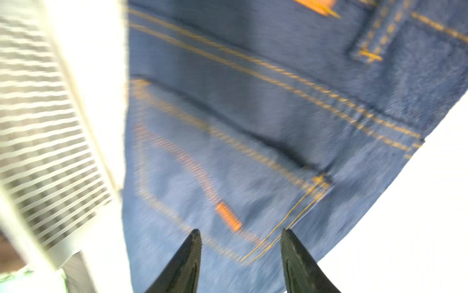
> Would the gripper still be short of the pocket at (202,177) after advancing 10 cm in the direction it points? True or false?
false
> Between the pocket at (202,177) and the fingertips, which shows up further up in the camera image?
the pocket at (202,177)
